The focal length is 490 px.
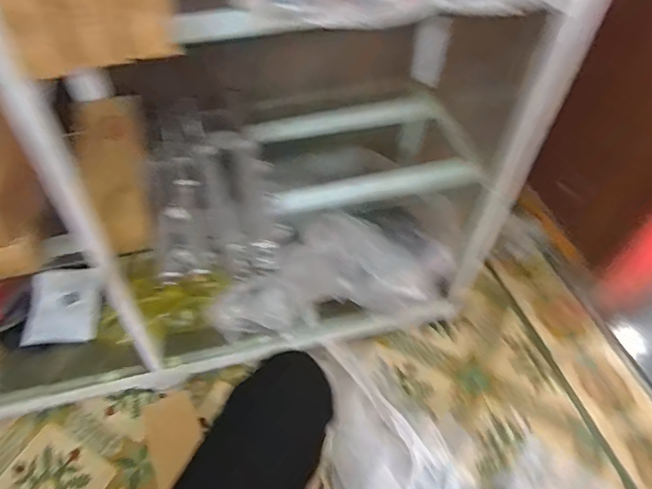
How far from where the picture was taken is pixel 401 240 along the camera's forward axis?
3.303 feet

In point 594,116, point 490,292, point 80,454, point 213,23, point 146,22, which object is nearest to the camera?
point 146,22

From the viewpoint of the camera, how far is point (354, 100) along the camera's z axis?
1068mm

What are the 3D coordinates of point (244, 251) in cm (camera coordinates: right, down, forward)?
(-13.1, 1.1, 78.4)

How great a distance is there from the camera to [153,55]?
0.561m

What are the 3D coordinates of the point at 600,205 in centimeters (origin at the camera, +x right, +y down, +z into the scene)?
(65.5, -9.2, 121.6)

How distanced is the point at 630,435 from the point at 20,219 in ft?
4.215

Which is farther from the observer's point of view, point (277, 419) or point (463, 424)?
point (463, 424)

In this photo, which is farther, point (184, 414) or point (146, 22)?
point (184, 414)

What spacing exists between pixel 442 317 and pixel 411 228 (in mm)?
342

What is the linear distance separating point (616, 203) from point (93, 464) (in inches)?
51.89

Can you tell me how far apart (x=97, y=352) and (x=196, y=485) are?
595mm

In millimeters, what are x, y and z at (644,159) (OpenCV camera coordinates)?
(688, -185, 1105)

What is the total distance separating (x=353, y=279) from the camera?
104.7 cm

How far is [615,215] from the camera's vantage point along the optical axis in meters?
1.196

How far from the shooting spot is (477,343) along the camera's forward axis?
3.959ft

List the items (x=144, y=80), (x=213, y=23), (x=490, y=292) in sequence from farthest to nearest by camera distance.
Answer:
(x=490, y=292), (x=144, y=80), (x=213, y=23)

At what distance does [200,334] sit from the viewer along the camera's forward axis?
1.095m

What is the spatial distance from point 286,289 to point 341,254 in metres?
0.170

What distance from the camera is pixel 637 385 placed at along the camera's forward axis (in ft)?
3.833

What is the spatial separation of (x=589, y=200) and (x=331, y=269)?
68.3 centimetres

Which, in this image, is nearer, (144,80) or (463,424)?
(144,80)

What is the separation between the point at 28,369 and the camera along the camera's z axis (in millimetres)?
1051
